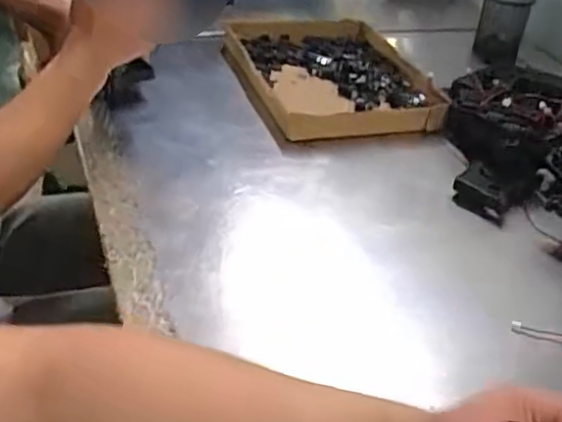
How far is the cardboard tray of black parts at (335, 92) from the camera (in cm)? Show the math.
Endpoints: (239, 81), (433, 81)
True size ≈ 28.4 cm
Apparent size = 433 - 239 = 194 px
Focal length ≈ 620 px
Depth = focal length × true size / apparent size = 620 × 28.4 / 194 = 90.8 cm
